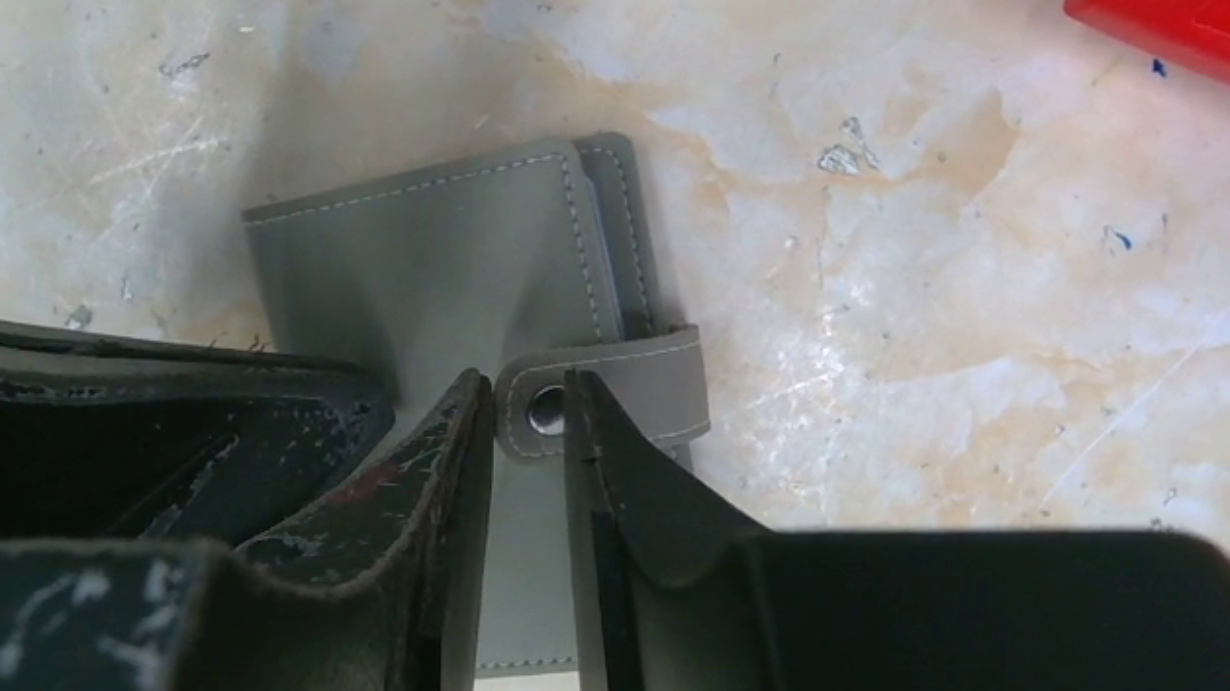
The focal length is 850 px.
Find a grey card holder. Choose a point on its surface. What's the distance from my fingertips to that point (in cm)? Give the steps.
Where the fingertips would meet: at (530, 384), depth ≈ 14.9 cm
Grey card holder: at (469, 263), depth ≈ 16.5 cm
Forward = object depth - fingertip depth = 16.5 - 14.9 = 1.6 cm
Right of the fingertips ≈ -1.2 cm
Down from the fingertips ≈ -2.1 cm
Straight-line distance = √(forward² + right² + down²) = √(1.6² + (-1.2)² + (-2.1)²) = 2.9 cm
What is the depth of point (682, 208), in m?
0.177
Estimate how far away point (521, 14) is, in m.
0.176
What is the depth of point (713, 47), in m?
0.173
